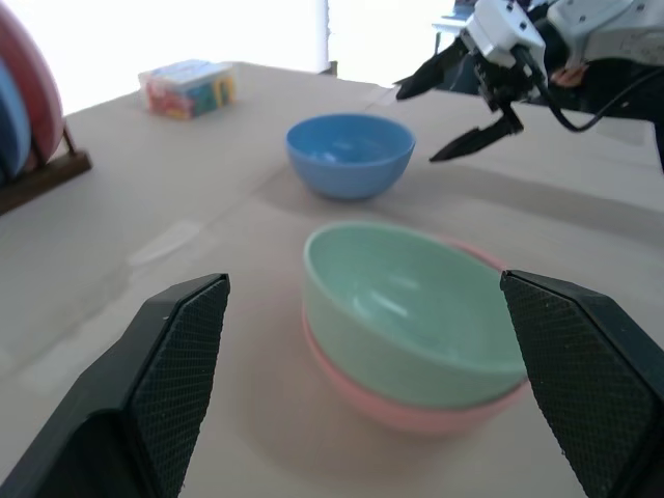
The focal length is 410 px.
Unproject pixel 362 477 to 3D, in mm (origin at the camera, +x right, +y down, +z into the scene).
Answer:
(16, 116, 207)

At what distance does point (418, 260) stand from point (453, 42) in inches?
9.14

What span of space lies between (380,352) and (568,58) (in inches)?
12.61

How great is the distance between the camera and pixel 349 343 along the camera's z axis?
0.632ft

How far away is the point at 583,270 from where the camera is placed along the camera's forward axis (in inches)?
12.77

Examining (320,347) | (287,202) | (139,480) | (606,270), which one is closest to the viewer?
(139,480)

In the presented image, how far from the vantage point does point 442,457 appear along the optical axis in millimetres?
213

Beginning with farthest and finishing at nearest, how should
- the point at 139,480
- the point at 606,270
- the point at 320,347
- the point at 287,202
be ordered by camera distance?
the point at 287,202, the point at 606,270, the point at 320,347, the point at 139,480

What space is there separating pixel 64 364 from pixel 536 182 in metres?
0.450

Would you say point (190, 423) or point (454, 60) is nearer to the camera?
point (190, 423)

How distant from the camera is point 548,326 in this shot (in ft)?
0.267

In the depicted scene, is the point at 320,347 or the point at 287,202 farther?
the point at 287,202

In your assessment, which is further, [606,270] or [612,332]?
[606,270]

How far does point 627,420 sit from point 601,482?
0.044ft

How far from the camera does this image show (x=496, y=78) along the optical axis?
354mm

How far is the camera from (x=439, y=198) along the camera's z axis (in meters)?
0.409

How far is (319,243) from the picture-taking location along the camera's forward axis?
25.8cm

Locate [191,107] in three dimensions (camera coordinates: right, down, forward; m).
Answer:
(-0.209, -0.214, 0.605)

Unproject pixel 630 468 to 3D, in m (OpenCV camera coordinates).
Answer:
(0.045, 0.033, 0.061)

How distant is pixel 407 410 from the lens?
192mm

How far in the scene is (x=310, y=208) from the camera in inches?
15.97

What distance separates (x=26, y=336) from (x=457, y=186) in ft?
1.300

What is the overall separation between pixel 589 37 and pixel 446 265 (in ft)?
0.782
